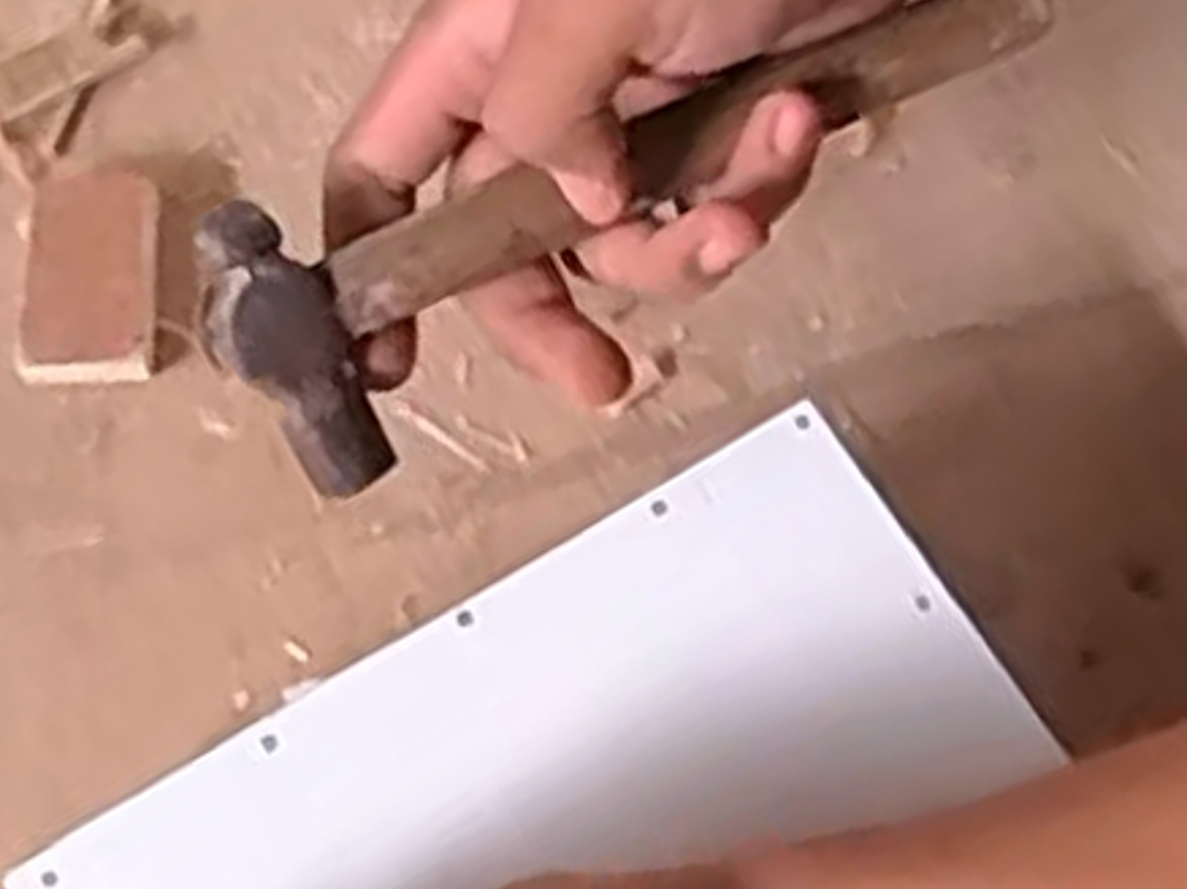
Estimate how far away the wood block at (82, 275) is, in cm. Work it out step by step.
Edge pixels: (92, 167), (92, 388)
True size ≈ 5.7 cm
Apparent size = 388 - 167 = 221 px
Focal length ≈ 1800 px
Distance = focal length × true size / apparent size = 1800 × 5.7 / 221 = 46.4 cm
